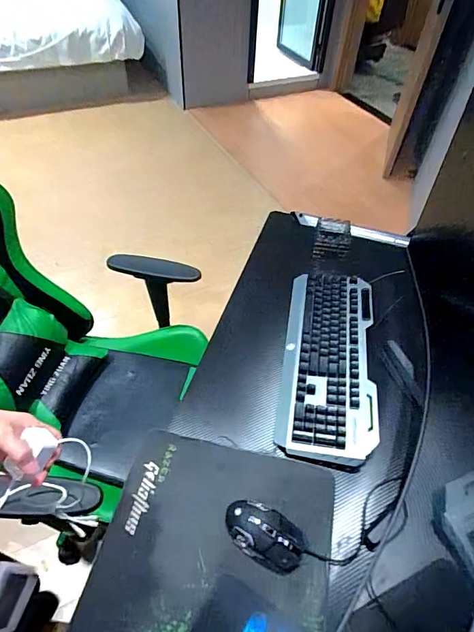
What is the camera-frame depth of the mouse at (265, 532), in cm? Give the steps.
Edges: (225, 512), (302, 558)
Physical size across the view ~ 13.6 cm
Size in pixels = sqrt((302 - 225)**2 + (558 - 512)**2) = 90 px
Focal length ~ 390 px
Distance from the camera = focal length * physical size / size in pixels = 390 * 13.6 / 90 = 58.9 cm
